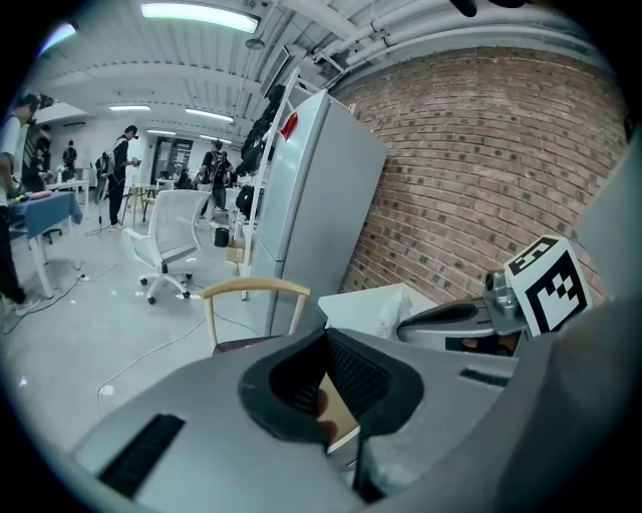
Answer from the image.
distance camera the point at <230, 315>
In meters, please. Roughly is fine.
It's about 1.08 m away.
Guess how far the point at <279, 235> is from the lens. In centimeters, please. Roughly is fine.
Its depth is about 71 cm.
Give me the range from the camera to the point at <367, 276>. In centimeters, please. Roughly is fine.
103 cm or so.
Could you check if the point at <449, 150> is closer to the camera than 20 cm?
Nope
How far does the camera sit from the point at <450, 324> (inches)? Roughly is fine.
Looks like 5 in.
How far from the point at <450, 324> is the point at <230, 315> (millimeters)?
Best guess: 1368 mm.
